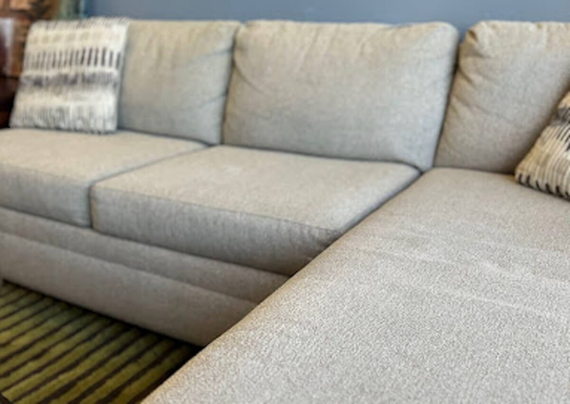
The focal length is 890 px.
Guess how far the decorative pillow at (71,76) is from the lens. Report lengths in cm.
Around 286.7 cm.
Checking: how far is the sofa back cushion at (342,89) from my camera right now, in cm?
Around 253.1 cm.
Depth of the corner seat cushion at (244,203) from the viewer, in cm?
Around 212.2 cm.
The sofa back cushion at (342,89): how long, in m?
Around 0.616 m.
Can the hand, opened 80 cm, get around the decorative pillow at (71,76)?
Yes.
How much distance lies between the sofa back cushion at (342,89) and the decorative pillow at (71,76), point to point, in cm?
Around 91.3 cm.
